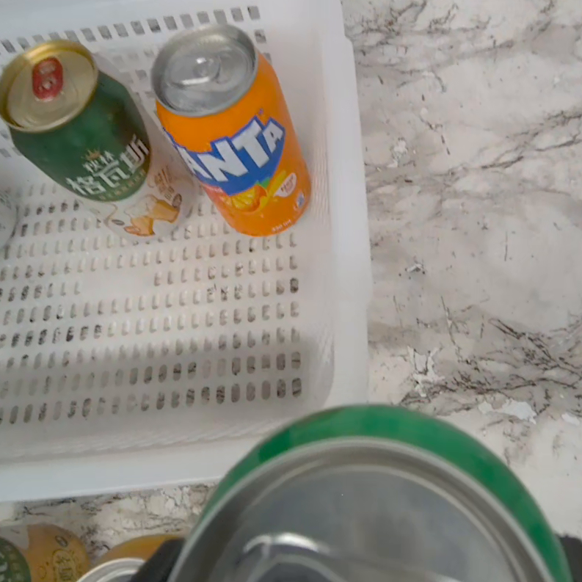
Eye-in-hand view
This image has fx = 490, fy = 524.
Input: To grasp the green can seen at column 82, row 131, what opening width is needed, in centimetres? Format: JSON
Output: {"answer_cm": 5.8}
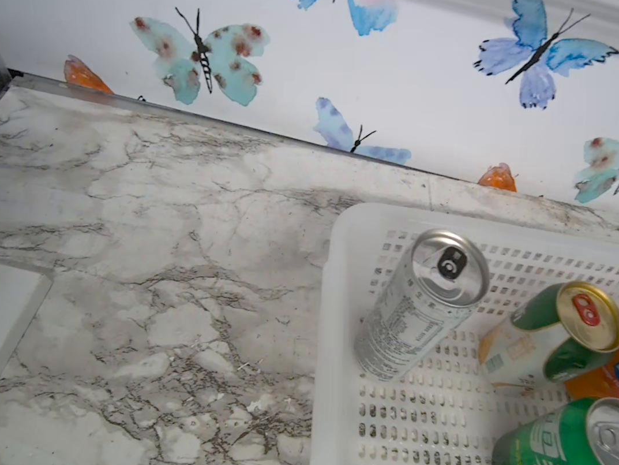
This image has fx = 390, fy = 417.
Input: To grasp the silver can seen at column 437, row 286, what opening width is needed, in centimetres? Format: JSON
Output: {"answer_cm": 4.8}
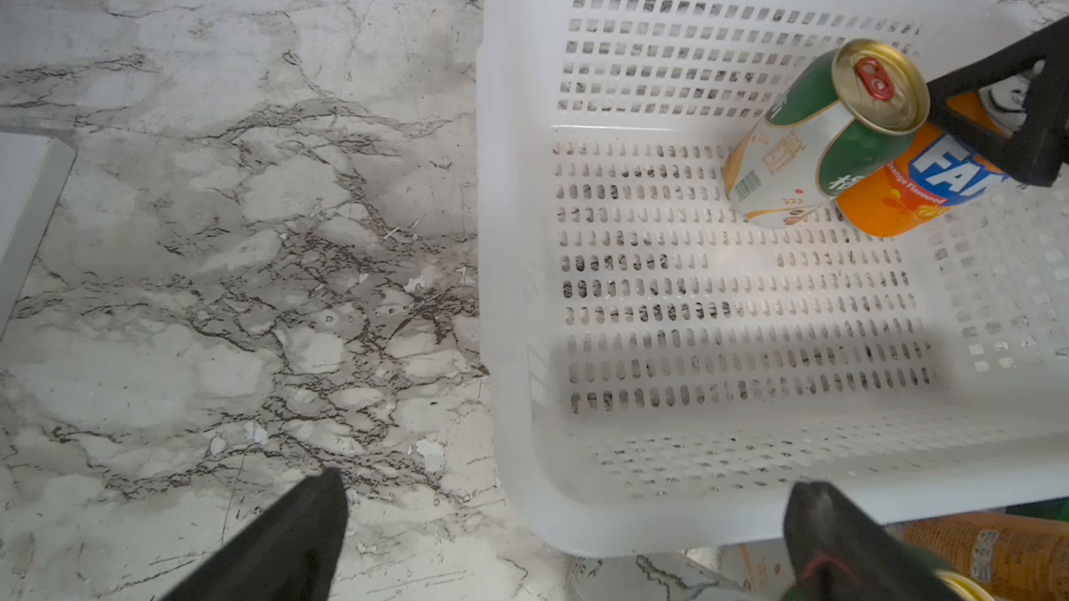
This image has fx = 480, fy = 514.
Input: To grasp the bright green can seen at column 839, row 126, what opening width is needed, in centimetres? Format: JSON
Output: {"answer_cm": 5.9}
